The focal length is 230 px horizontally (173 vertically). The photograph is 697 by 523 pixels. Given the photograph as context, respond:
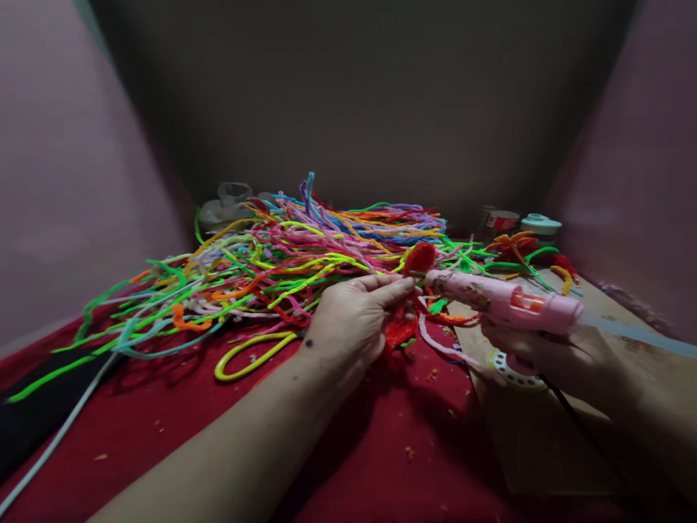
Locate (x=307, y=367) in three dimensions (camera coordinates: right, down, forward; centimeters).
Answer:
(-2.4, 9.0, 15.4)

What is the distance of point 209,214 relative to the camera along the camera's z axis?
0.515 m

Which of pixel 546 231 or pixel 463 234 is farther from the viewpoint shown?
pixel 463 234

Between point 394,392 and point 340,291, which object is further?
point 394,392

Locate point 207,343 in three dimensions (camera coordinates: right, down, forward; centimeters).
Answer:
(-16.3, 13.0, 31.0)

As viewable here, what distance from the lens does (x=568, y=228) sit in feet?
1.171

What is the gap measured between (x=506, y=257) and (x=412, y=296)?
0.325 m

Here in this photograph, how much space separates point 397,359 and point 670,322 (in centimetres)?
35.2

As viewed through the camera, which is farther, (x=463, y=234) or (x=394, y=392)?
(x=463, y=234)

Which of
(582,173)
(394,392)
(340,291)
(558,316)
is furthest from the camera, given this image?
(582,173)

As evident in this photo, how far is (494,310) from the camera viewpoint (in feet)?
0.466

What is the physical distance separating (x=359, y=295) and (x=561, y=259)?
41.9cm

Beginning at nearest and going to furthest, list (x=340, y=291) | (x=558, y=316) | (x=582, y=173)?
(x=558, y=316)
(x=340, y=291)
(x=582, y=173)

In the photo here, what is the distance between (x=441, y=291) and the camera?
0.566ft

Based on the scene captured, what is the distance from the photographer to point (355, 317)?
0.168 metres

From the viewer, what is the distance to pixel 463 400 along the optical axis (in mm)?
201

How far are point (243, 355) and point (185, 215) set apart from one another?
1.364ft

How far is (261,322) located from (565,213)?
56.6 centimetres

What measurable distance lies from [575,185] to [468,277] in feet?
1.402

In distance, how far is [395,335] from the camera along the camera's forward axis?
27.3 cm

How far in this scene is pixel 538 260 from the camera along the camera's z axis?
0.400m

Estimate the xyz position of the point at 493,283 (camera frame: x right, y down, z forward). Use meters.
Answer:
(0.097, 0.020, 0.139)

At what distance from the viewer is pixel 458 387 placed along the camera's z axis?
213 millimetres
